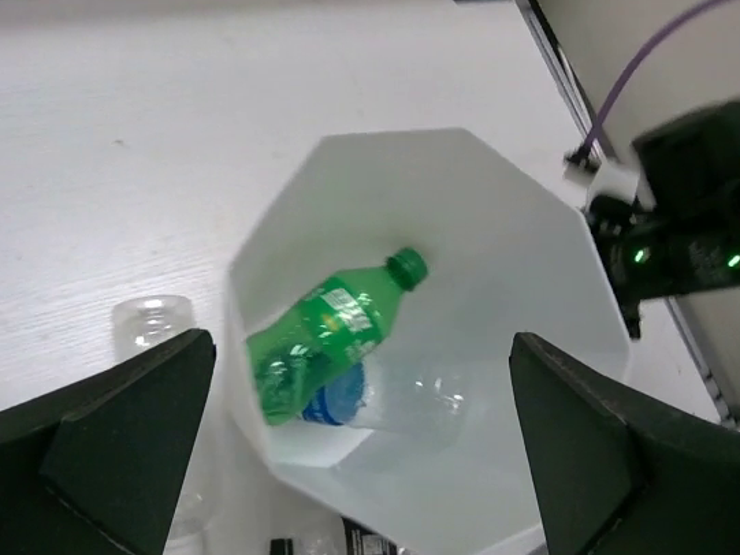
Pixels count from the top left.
Operator: Depth-wise, which is further back, the point at (323, 219) or the point at (185, 272)?
Robot: The point at (185, 272)
Operator: Please estimate how far the point at (502, 93) lies from the point at (123, 205). Roughly is fine.
Robot: 49 cm
Operator: What is the Euclidean distance between the point at (185, 272) and the point at (393, 118)? Roughly is fine.
Robot: 30 cm
Operator: So how far is the point at (323, 219) from the point at (12, 32)? Roughly is fine.
Robot: 41 cm
Operator: Depth of the point at (123, 205) from the viewer? Roughly is fine.
Robot: 50 cm
Operator: Hey, which is nearer the camera, the point at (643, 416) or the point at (502, 93)?
Robot: The point at (643, 416)
Operator: Please tell me the depth of the point at (393, 118) as seen from the camera. Roughly is fine.
Robot: 64 cm
